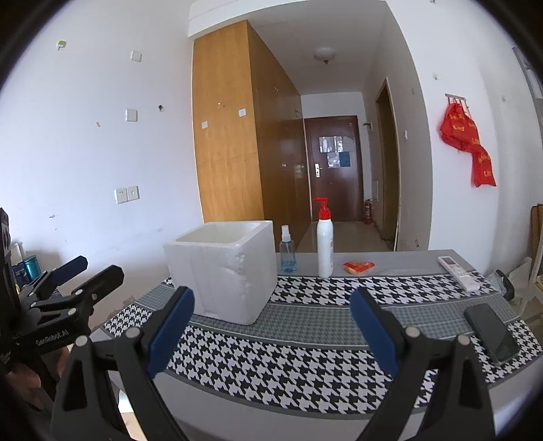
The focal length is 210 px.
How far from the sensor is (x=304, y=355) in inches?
10.98

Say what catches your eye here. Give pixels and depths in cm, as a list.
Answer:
- small red packet [358,266]: 49.8 cm

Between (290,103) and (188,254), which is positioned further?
(290,103)

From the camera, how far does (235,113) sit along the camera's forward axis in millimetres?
1463

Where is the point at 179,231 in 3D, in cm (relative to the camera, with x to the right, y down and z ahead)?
(-72.5, 0.3, 153.2)

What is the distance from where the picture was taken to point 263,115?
1.603 metres

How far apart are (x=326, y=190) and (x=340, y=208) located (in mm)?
432

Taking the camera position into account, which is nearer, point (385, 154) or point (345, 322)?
point (345, 322)

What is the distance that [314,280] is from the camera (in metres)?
0.509

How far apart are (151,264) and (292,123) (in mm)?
2503

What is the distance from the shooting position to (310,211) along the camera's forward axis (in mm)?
3961

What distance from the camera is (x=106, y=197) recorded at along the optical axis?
905mm

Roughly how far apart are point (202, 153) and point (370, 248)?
2271mm

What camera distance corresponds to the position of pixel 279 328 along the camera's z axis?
34.8 centimetres

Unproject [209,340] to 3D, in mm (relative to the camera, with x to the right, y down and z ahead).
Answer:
(-113, 198, 328)

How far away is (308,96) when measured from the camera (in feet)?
11.232

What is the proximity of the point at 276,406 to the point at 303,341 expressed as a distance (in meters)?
0.132

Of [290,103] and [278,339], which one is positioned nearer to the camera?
[278,339]
